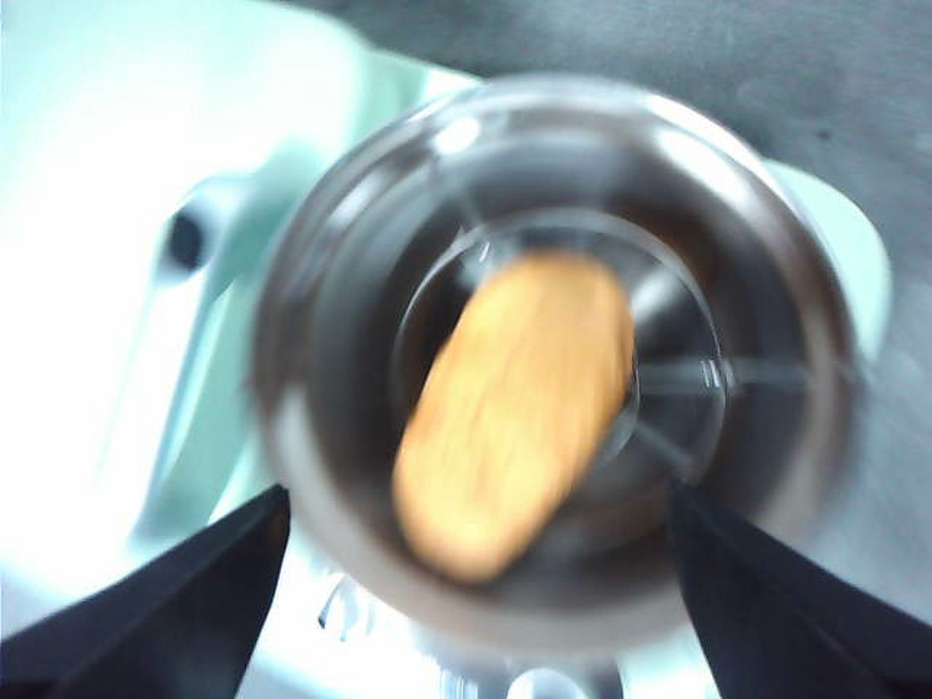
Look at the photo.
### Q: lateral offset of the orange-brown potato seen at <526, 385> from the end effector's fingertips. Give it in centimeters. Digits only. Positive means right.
1.2

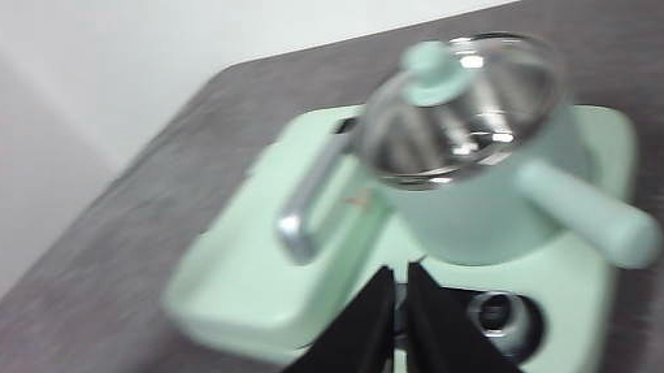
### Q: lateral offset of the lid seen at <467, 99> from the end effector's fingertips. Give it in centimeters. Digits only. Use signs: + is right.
4.7

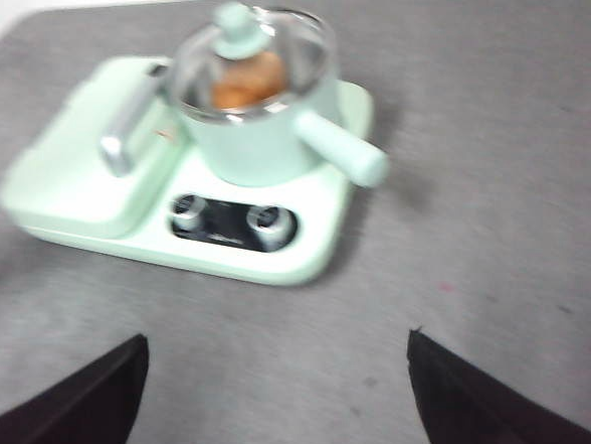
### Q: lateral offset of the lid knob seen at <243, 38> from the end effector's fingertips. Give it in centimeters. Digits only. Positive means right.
-2.9

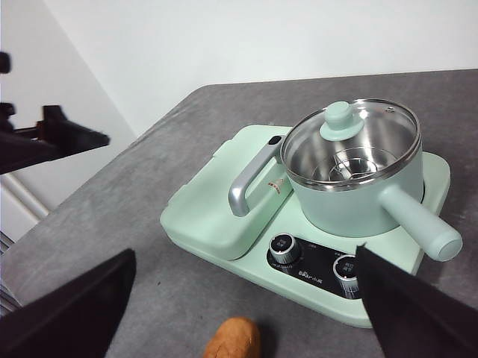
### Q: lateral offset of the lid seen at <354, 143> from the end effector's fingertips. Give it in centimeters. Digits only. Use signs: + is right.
12.4

